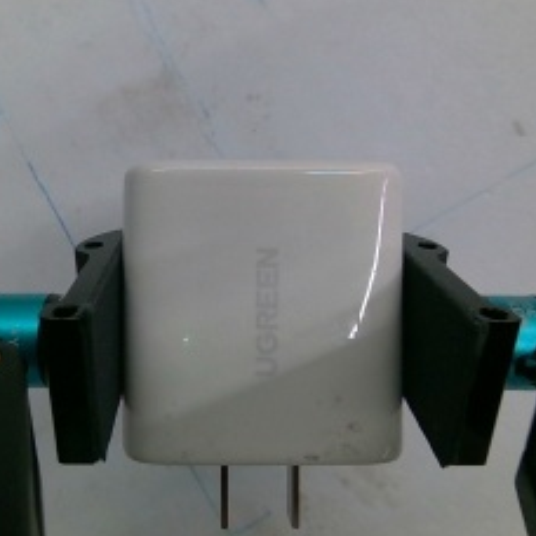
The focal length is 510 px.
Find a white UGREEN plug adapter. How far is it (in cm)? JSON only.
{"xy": [262, 243], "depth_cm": 9.1}
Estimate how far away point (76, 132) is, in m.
0.16
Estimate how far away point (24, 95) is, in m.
0.16
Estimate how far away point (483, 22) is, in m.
0.17
